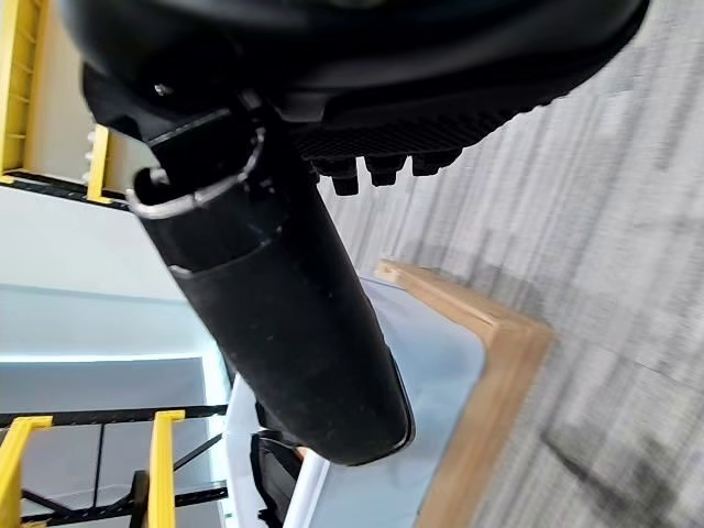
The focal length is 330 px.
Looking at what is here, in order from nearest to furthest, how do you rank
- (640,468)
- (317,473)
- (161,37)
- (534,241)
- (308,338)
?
(161,37) < (308,338) < (317,473) < (640,468) < (534,241)

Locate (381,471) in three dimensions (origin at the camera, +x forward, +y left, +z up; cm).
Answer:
(44.3, -4.1, -26.3)

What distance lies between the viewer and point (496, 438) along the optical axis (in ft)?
1.947

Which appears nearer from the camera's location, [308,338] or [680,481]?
[308,338]

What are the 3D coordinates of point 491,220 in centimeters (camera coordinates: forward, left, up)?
(80.7, -34.1, 12.9)

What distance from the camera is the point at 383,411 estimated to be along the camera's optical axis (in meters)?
0.090

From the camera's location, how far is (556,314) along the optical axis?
2.102 feet

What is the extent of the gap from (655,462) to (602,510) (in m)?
0.119

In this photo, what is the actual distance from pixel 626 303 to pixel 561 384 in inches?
7.09

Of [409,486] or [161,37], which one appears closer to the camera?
[161,37]

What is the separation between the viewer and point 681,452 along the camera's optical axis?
0.456 metres

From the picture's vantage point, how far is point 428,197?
1.028 m

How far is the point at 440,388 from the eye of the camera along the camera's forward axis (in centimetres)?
48.8

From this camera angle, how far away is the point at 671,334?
0.490m

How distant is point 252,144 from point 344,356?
4.9cm

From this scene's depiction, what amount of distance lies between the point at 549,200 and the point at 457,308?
31.0 cm

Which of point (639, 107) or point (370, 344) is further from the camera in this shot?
point (639, 107)

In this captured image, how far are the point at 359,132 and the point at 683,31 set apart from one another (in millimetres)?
812

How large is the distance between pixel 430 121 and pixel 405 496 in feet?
1.864

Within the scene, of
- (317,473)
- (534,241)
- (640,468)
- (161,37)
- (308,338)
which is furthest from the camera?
(534,241)

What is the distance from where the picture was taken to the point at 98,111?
5.0cm

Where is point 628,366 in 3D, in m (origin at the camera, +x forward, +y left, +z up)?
(0.529, -0.443, -0.149)

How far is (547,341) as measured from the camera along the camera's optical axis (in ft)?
2.088
